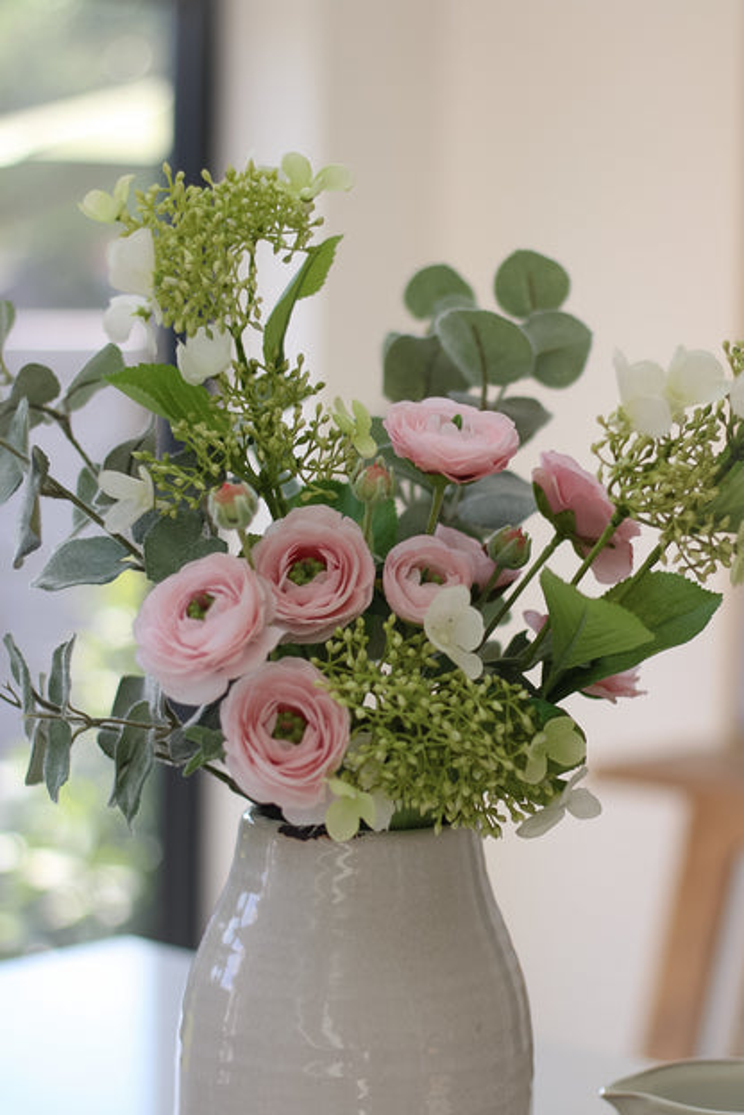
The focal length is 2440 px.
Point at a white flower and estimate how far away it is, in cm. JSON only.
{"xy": [667, 388], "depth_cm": 97.5}
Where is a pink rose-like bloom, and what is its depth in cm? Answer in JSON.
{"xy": [204, 628], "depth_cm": 93.6}
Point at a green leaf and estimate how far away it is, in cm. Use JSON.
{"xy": [295, 293], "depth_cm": 100.8}
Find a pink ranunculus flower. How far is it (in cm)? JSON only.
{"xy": [283, 733], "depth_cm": 96.4}
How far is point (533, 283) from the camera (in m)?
1.192
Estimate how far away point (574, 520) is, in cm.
102.4
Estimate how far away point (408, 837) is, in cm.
100.9
